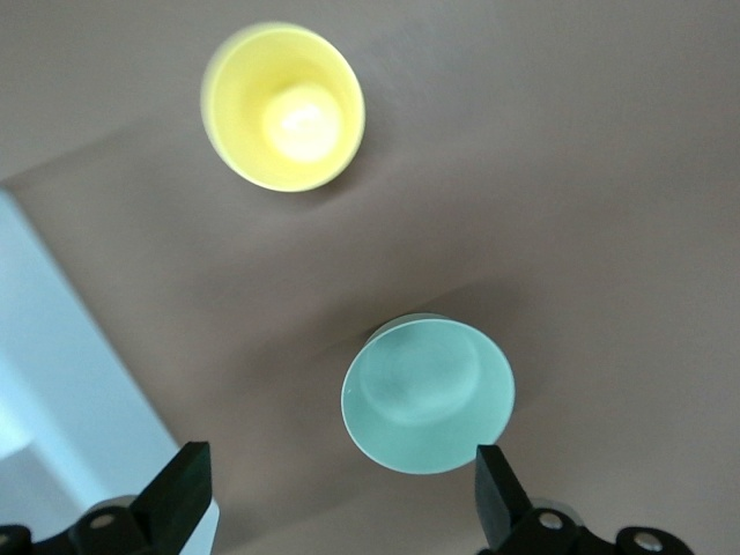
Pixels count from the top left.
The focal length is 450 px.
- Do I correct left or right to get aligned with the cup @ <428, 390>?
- Hmm, right.
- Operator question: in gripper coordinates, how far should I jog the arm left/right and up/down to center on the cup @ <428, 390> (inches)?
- It's 2.1 inches to the right and 1.5 inches down.
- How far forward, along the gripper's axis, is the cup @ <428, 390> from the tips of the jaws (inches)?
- Approximately 7.1 inches.
